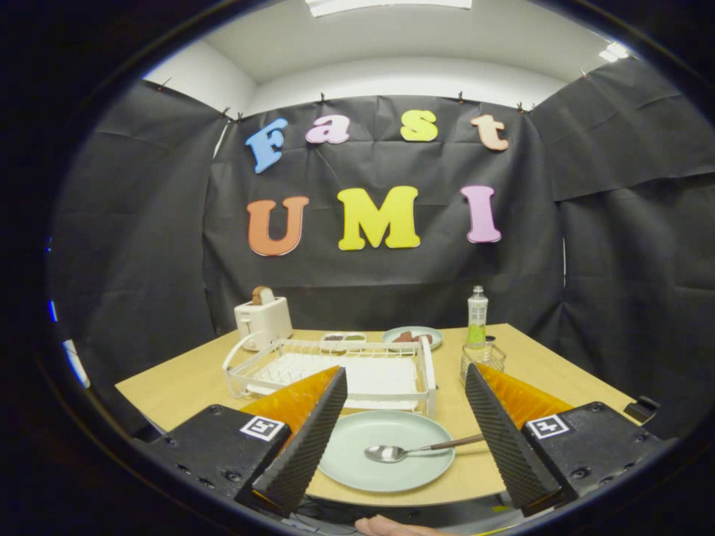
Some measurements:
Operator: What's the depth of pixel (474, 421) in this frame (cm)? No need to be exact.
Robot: 27 centimeters
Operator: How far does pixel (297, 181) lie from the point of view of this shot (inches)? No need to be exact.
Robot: 40 inches
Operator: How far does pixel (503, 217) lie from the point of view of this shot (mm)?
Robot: 900 millimeters
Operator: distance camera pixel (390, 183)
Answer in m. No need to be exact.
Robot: 0.98 meters
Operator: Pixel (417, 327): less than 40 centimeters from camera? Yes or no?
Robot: no
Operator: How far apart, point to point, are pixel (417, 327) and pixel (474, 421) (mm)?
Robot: 526 millimeters
